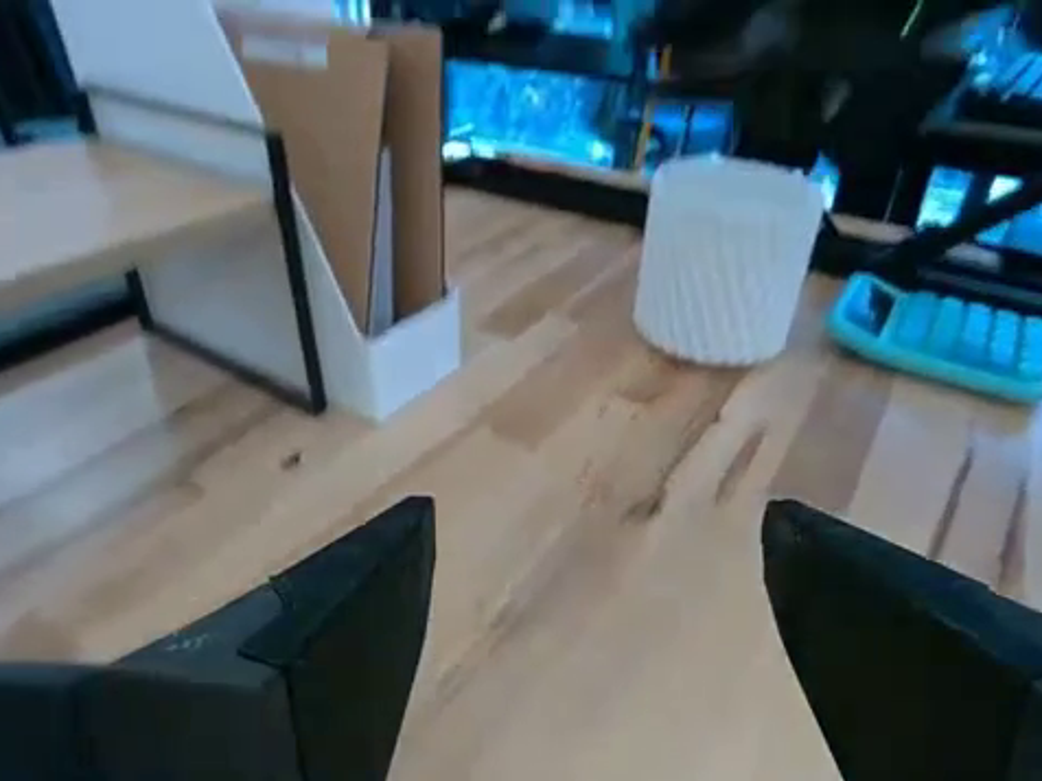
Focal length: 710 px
- The white ribbed cup at (734,259) less wide than 16 centimeters?
- yes
